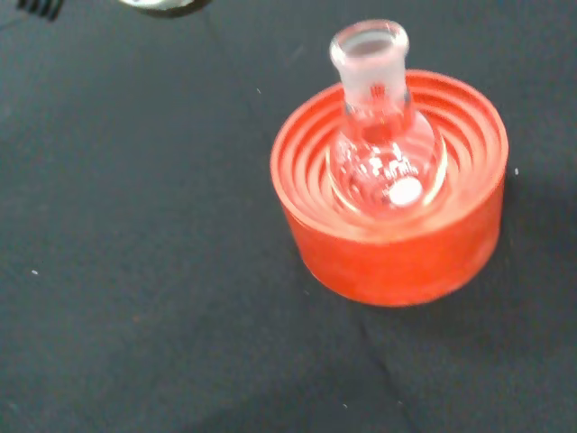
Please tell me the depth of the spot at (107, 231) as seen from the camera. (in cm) The depth is 29.4 cm.
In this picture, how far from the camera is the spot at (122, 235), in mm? It's roughly 289 mm from the lens.
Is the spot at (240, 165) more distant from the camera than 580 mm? no
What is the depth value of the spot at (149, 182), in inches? Depth: 12.2 in.
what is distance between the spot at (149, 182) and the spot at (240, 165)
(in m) 0.053 m
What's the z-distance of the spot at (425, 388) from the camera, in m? Estimated at 0.201 m.
